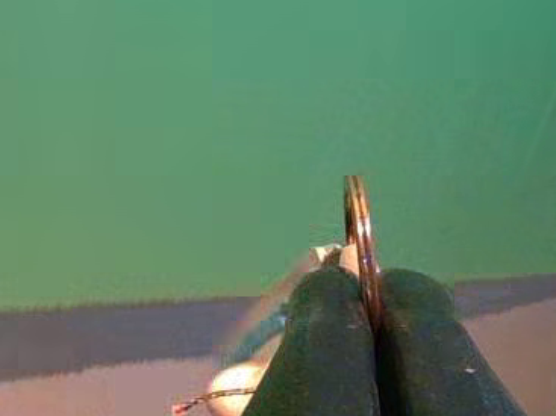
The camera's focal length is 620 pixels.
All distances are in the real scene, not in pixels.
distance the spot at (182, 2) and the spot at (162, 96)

3.8 centimetres.

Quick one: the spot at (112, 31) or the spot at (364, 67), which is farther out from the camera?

The spot at (364, 67).

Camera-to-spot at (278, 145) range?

28.7 centimetres.

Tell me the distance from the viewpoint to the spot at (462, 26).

28.8 centimetres.

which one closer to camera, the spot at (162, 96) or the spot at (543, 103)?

The spot at (162, 96).

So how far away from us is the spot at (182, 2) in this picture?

23.7 centimetres.

